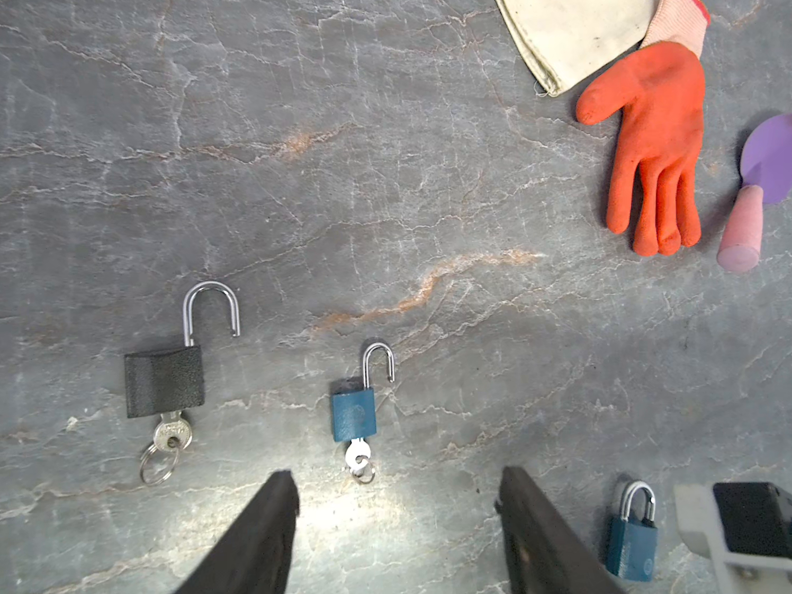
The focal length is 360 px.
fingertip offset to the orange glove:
right: 21.7 centimeters / up: 9.8 centimeters / forward: 26.4 centimeters
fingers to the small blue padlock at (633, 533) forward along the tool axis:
9.3 centimeters
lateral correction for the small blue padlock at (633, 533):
right
